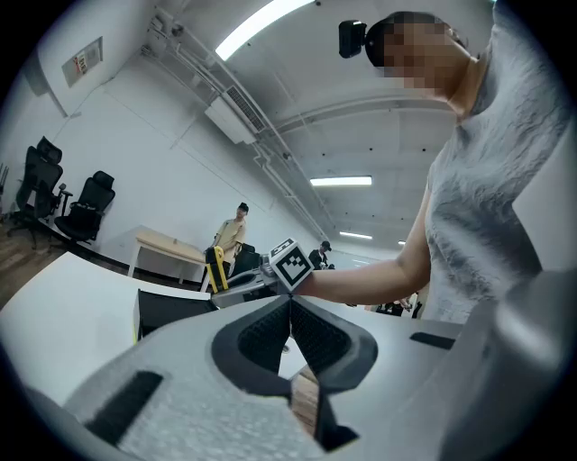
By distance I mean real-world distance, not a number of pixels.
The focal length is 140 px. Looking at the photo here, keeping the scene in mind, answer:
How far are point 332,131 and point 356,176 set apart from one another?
0.966 metres

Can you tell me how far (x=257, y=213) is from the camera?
124.60 inches

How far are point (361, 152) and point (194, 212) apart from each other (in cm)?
328.3

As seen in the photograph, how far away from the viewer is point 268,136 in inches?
89.96

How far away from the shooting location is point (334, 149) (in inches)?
96.88

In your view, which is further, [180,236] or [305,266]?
[180,236]

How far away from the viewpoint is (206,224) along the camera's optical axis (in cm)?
223.3

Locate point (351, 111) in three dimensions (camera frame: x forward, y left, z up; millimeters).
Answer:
(1521, -912, 1797)

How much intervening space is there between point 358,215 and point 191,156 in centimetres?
506.3

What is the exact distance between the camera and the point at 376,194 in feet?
10.770

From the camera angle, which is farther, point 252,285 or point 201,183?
point 201,183

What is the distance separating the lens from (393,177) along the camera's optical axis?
98.51 inches

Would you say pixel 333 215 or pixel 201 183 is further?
pixel 333 215

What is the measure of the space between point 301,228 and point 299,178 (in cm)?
180.4

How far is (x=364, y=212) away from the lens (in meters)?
4.280

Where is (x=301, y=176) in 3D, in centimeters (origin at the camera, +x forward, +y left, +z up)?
(351.4, -32.4, 151.8)

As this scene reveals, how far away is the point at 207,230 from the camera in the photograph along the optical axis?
2.262 meters

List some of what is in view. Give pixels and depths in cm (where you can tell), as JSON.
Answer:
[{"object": "box", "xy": [170, 311]}, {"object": "knife", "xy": [215, 268], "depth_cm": 20.6}]
